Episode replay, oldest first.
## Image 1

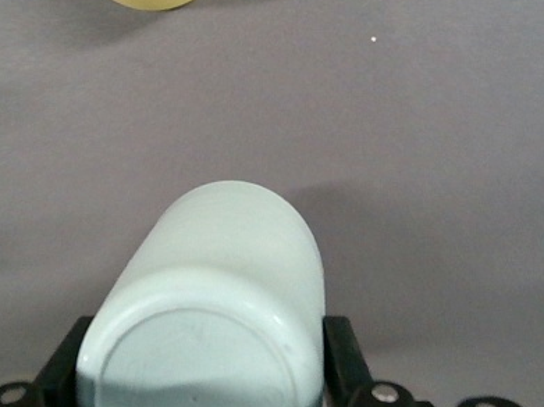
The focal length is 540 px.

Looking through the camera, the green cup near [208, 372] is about 12.3cm away.
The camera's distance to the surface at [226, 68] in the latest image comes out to 25.0cm.
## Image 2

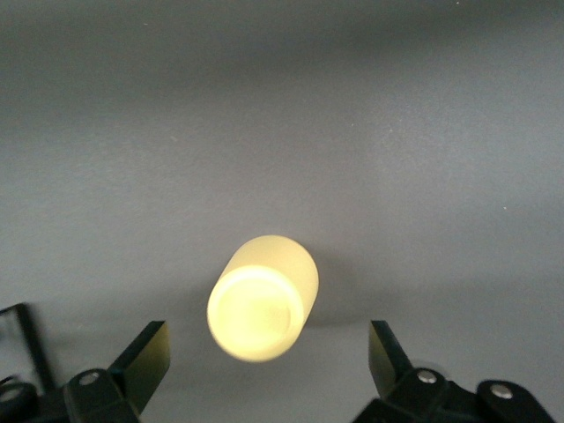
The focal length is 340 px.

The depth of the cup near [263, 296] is 19.9cm.
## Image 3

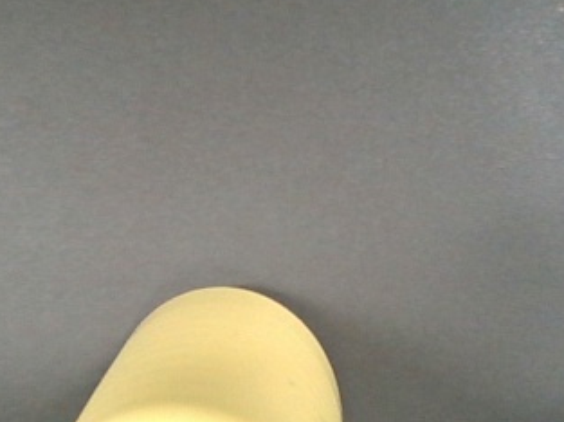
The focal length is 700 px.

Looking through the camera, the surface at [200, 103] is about 21.0cm away.
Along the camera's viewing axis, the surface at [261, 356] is 16.5cm out.
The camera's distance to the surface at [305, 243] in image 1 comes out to 17.7cm.
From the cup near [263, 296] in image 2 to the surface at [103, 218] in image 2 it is 17.3cm.
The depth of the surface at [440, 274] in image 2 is 27.4cm.
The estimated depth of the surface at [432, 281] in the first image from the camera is 26.8cm.
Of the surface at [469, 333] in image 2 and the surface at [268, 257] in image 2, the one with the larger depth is the surface at [469, 333] in image 2.
